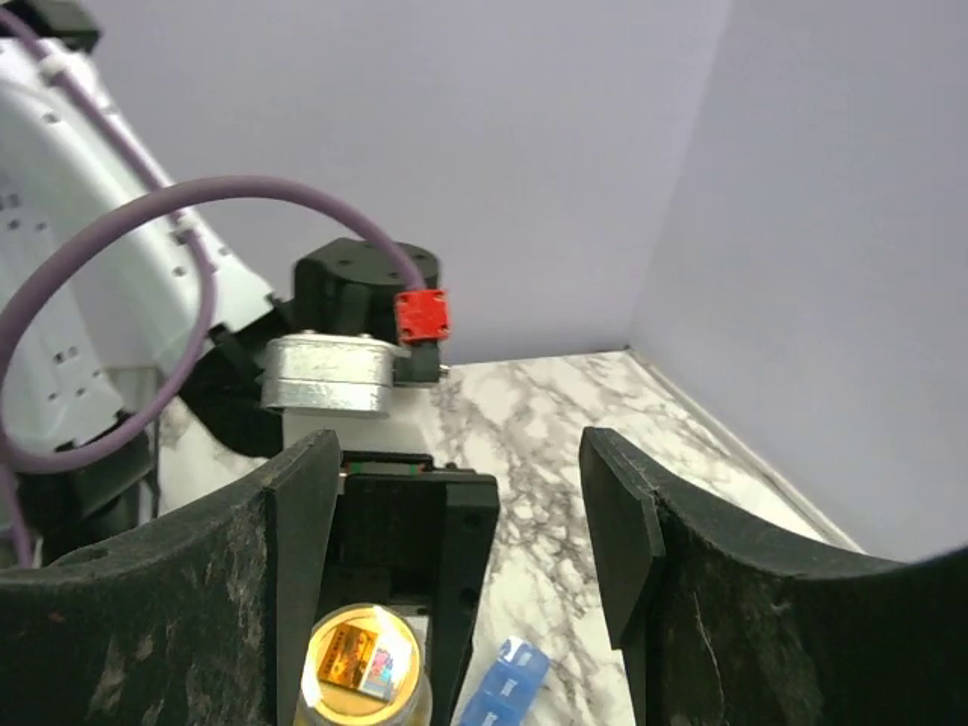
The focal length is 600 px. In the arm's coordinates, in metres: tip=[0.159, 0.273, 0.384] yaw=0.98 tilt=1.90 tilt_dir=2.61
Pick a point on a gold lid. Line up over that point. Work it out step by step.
Gold lid: pixel (360, 673)
Going straight down, the gripper lands at: (416, 644)
Offset right in the image ~ -0.016 m
Offset up in the image ~ -0.010 m
Image right, in the arm's axes = (cos(yaw), sin(yaw)) = (cos(0.98), sin(0.98)) = (0.557, 0.830)
Image up, in the arm's axes = (-sin(yaw), cos(yaw)) = (-0.830, 0.557)
Move = offset right * image right + offset up * image up = -0.016 * (0.557, 0.830) + (-0.010) * (-0.830, 0.557) = (-0.001, -0.019) m
New position = tip + move = (0.159, 0.273) + (-0.001, -0.019) = (0.158, 0.254) m
Length of the move = sqrt((-0.001)**2 + (-0.019)**2) = 0.019 m
Lined up before moving (within 0.02 m)? 0.019 < 0.02, so yes
